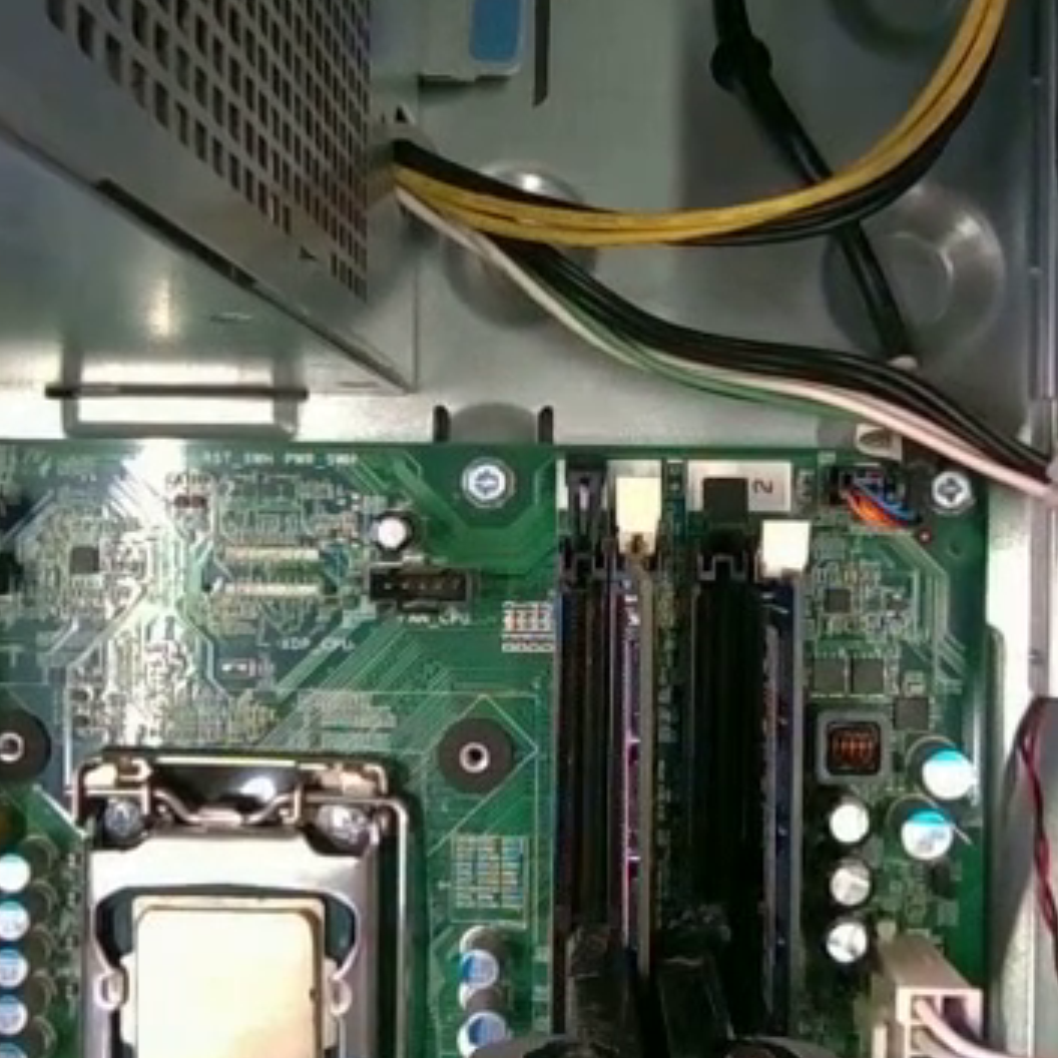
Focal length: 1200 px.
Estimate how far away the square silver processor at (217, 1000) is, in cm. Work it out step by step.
Actual span ~ 3.0 cm
Edge pixels: (127, 1000), (323, 1000)
Apparent span = 323 - 127 = 196 px
Distance from the camera = focal length * actual span / apparent span = 1200 * 3.0 / 196 = 18.4 cm
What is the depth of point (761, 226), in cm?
16.2
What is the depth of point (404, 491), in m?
0.19
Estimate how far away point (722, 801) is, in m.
0.17
